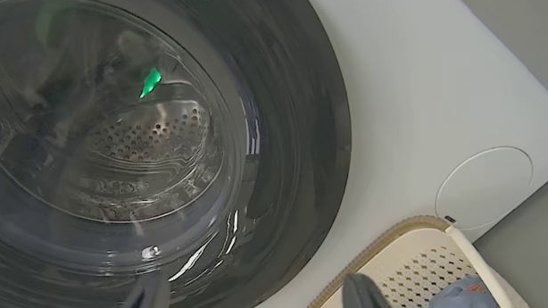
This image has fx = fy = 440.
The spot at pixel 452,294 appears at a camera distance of 46.4 cm.
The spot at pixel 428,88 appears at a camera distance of 42.5 cm.
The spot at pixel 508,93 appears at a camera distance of 44.2 cm.
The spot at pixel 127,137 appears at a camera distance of 46.5 cm.
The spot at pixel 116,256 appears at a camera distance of 49.0 cm.
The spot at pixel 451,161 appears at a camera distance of 47.4 cm.
